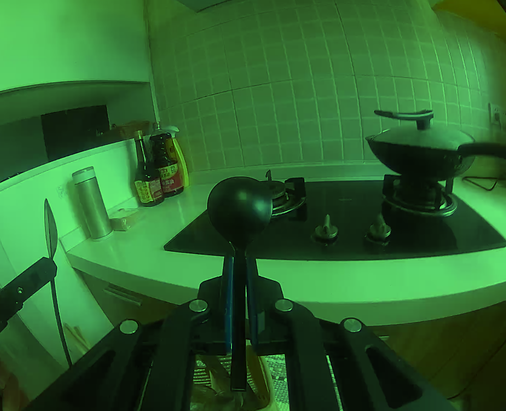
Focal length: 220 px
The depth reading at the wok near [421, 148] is 31.2 centimeters.
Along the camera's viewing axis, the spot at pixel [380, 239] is 32.3 centimeters out.
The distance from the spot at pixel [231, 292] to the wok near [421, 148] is 41.7 centimeters.
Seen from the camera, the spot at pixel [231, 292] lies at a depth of 8.5 centimeters.
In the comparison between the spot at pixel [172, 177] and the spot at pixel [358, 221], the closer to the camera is the spot at pixel [358, 221].
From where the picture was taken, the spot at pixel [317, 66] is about 62.5 centimeters away.
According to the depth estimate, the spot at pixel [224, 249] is 39.0 centimeters from the camera.
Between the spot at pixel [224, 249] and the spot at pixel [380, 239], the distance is 27.4 centimeters.
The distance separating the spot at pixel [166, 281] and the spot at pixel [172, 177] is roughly 53.8 centimeters.
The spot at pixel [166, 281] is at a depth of 31.8 centimeters.
